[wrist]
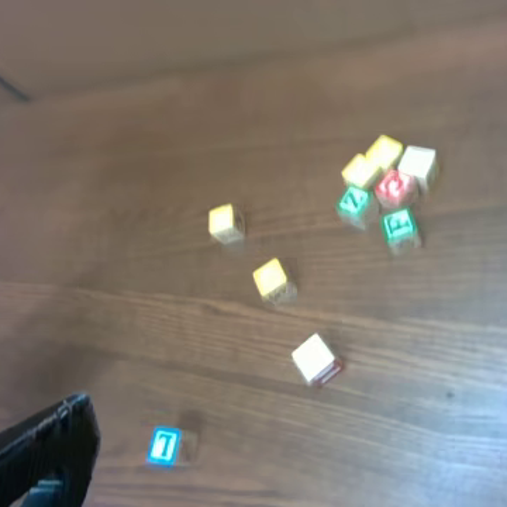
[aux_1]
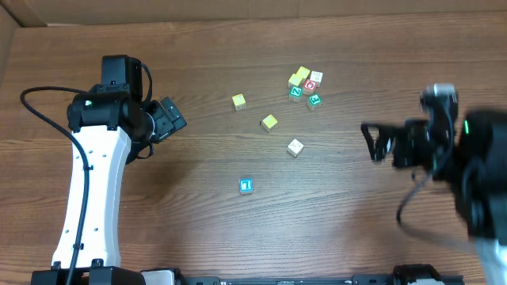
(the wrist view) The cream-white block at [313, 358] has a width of 3 centimetres.
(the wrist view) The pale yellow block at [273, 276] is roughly 3 centimetres across.
